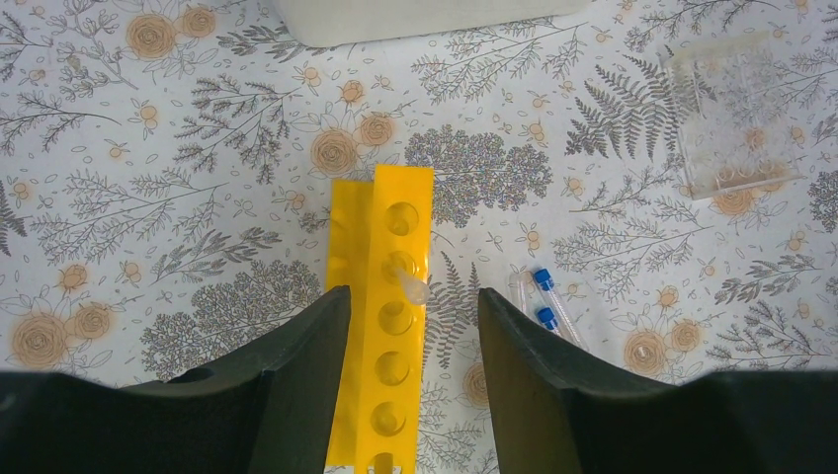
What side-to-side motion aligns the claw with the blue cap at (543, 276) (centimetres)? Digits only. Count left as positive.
-10.5
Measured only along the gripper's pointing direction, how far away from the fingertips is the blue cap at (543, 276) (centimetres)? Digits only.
12.8
